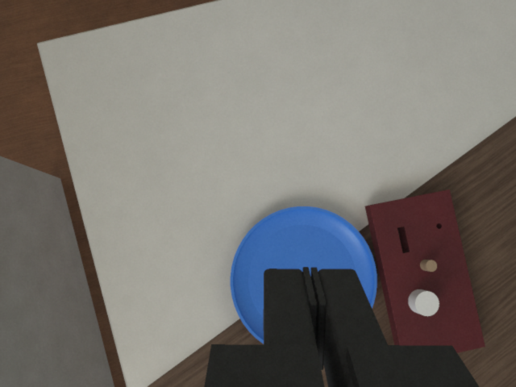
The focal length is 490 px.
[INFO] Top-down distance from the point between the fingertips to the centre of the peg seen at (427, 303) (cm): 17
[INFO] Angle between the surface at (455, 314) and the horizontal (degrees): 0
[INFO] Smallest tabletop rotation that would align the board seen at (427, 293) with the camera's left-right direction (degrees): 79
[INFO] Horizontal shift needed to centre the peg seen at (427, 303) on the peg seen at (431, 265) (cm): 3
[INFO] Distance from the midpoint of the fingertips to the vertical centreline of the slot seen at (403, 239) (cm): 15
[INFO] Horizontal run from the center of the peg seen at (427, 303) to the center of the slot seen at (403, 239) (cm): 6
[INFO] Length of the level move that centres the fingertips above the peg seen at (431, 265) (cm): 17
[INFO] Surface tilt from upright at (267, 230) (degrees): 70
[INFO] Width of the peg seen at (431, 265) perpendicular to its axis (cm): 1
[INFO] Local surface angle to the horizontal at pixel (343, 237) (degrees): 18
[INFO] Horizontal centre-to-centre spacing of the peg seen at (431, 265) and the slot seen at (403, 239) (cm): 3
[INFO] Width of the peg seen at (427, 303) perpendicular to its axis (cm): 2
